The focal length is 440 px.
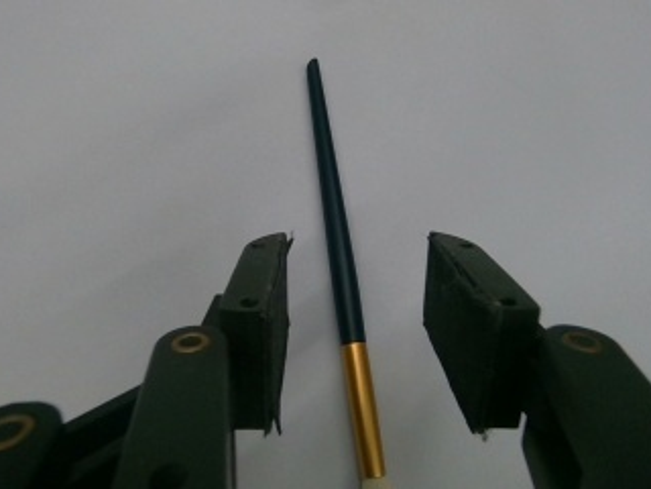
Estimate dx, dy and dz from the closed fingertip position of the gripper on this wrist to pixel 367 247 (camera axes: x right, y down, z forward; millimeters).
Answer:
(8, -7, 33)

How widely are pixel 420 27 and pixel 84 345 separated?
173 millimetres

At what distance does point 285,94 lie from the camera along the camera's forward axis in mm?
168

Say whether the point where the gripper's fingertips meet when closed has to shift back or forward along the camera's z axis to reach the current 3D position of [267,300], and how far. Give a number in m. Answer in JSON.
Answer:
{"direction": "back", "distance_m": 0.037}

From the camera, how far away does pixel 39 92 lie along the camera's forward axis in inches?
6.41

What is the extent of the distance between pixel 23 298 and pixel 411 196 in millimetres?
131

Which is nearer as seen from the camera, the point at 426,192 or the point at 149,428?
the point at 149,428

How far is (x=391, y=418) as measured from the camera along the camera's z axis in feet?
0.419

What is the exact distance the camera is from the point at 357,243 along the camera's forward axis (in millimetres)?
147

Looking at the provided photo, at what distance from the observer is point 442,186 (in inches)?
6.18

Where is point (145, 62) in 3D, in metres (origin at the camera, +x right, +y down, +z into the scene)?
(-0.071, -0.072, 0.171)

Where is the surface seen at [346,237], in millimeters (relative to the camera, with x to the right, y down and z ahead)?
(7, -2, 145)

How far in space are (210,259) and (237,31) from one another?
9.9 cm

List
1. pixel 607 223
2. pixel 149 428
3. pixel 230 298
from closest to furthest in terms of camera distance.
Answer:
pixel 149 428 → pixel 230 298 → pixel 607 223

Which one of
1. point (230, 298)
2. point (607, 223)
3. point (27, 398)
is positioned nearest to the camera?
point (230, 298)

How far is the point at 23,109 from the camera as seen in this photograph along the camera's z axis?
160 mm

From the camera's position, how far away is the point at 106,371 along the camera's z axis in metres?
0.128

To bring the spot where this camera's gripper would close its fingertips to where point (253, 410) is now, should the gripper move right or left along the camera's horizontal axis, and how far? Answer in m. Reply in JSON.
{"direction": "left", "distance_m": 0.019}

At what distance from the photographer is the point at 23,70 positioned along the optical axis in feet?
0.546

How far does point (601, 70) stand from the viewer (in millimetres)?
181

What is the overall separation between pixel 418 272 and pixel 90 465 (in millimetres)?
108

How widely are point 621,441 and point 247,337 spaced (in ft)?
0.173

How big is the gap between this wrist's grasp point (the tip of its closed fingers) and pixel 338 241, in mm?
31

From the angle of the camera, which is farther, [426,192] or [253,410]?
[426,192]

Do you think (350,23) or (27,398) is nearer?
(27,398)

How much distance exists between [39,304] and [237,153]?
8.0 cm

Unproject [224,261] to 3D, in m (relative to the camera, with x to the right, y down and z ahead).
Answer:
(-0.033, 0.006, 0.142)
